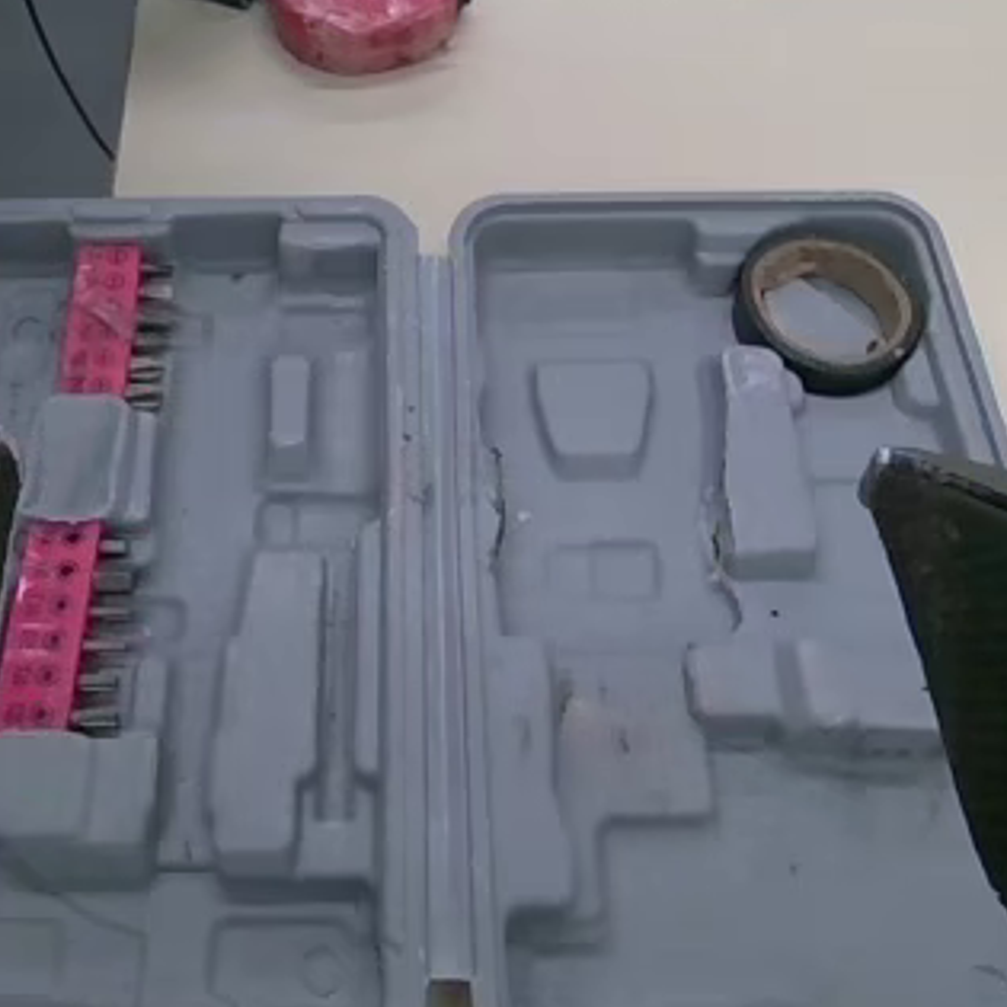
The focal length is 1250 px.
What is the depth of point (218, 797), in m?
0.24
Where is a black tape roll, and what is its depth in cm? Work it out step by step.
Pixel: (791, 254)
Edges: (749, 260), (903, 363)
Size in pixels = √((903 − 749)² + (363 − 260)²) = 185 px
Actual size ≈ 4.3 cm
Depth = focal length × actual size ÷ size in pixels = 1250 × 4.3 ÷ 185 = 29.1 cm
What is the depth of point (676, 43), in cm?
37.0
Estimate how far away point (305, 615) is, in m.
0.26
